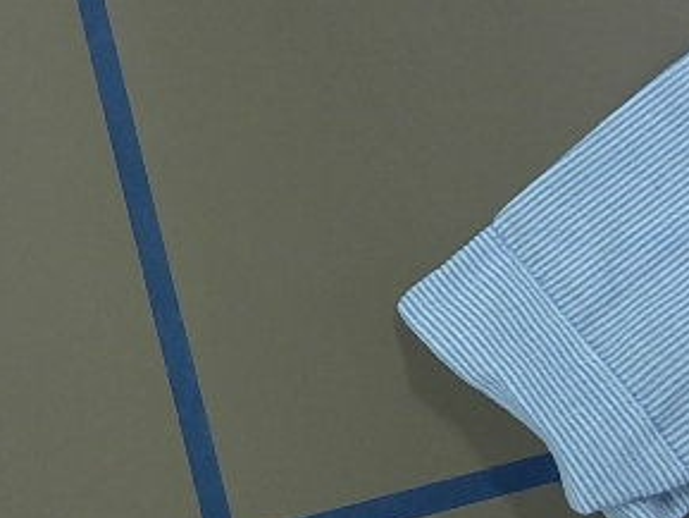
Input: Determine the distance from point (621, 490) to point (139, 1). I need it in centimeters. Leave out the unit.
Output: 24.3
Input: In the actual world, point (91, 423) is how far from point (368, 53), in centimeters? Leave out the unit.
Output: 16.5
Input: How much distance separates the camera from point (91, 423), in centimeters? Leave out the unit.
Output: 38.9
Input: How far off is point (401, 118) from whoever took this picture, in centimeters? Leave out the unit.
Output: 39.9
